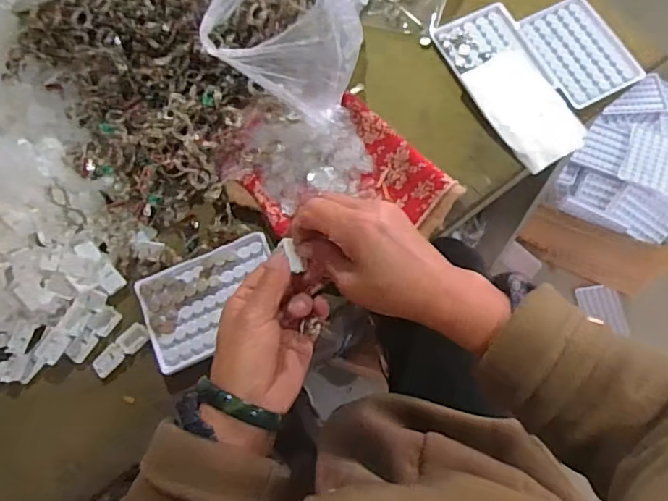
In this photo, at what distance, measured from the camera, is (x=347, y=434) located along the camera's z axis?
493 millimetres

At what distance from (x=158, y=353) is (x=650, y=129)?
0.91 meters

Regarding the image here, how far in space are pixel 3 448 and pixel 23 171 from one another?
23.8 centimetres

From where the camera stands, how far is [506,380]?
0.35m

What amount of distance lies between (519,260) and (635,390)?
2.567ft

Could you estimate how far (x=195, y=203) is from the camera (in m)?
0.55

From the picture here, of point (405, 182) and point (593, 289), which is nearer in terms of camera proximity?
point (405, 182)

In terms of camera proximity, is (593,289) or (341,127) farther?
(593,289)

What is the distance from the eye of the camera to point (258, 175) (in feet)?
1.76

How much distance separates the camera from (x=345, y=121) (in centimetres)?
55.0

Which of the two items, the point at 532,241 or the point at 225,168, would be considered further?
the point at 532,241

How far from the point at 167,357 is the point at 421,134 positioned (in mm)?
334

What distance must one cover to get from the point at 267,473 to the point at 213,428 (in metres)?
0.05

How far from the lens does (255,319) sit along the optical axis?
1.273 feet

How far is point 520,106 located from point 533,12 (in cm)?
13.9

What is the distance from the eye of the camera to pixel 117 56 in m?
0.55

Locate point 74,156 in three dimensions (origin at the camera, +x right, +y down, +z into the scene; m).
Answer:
(-0.238, -0.087, 0.520)

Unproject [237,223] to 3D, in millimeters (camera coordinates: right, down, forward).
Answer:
(-94, -27, 540)

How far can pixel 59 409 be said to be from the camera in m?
0.49

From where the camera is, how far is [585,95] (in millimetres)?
556

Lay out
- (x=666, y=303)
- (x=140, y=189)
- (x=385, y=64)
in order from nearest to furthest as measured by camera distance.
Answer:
(x=140, y=189) → (x=385, y=64) → (x=666, y=303)

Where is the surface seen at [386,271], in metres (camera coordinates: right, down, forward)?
(0.037, 0.015, 0.365)

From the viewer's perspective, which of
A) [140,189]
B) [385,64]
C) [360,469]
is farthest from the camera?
[385,64]
